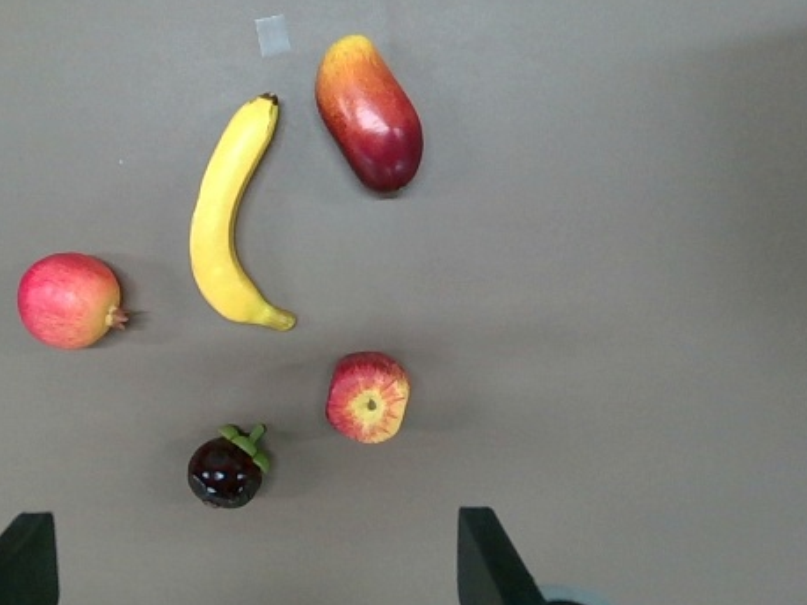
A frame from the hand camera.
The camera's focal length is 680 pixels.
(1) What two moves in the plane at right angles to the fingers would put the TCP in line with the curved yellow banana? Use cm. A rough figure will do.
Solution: left: 5 centimeters / up: 7 centimeters
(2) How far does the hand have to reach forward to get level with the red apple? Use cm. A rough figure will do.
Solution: ~35 centimeters
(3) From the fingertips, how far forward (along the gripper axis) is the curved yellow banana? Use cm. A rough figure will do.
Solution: ~39 centimeters
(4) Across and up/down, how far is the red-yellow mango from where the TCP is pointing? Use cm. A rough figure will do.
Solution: right: 6 centimeters / up: 14 centimeters
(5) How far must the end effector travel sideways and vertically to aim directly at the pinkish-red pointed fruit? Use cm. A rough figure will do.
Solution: left: 17 centimeters / up: 1 centimeter
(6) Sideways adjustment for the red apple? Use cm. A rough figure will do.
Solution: right: 6 centimeters
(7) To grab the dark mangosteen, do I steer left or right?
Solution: left
